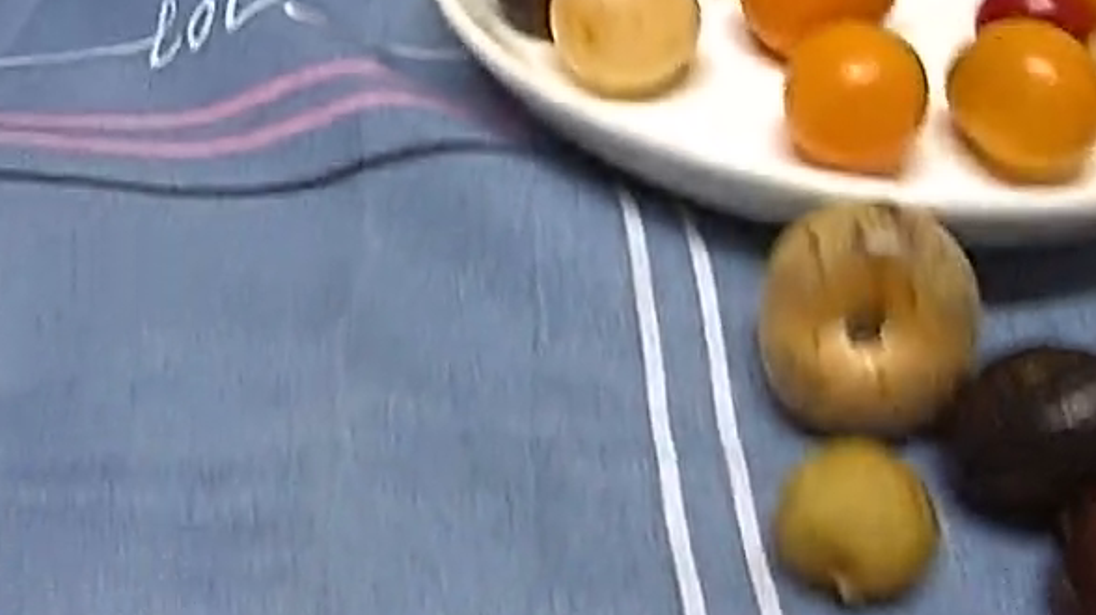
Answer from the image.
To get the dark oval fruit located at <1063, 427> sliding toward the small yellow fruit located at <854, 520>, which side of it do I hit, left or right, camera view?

Right.

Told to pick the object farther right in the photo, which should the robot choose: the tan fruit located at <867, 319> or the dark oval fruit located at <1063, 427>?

The dark oval fruit.

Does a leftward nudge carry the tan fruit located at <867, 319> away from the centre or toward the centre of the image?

Toward the centre.

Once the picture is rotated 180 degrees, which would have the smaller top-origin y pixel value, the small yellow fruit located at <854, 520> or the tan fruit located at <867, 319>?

The small yellow fruit.

